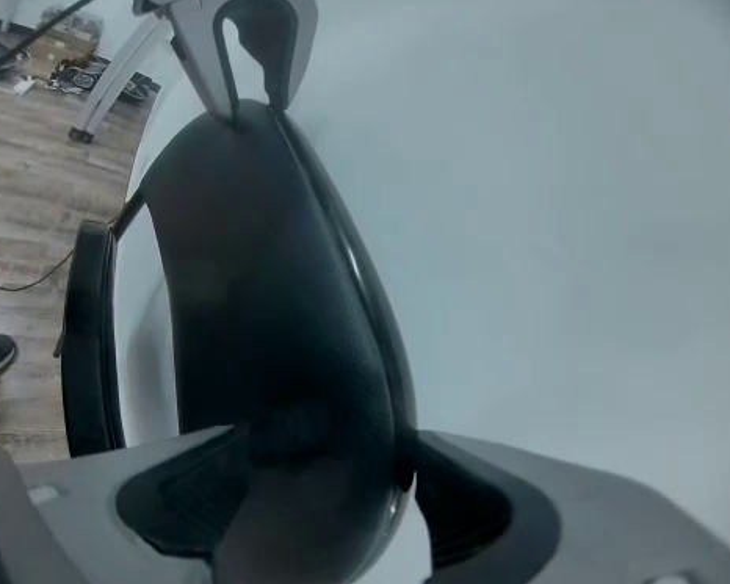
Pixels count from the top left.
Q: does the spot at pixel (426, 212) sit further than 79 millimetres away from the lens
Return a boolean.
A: true
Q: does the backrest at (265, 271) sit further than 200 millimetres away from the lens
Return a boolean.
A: false
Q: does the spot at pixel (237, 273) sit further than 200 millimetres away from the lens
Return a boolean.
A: false
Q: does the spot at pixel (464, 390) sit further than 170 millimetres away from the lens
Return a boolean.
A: false
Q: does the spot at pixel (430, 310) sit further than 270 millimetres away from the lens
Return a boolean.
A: false
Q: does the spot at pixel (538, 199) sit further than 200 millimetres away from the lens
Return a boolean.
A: false
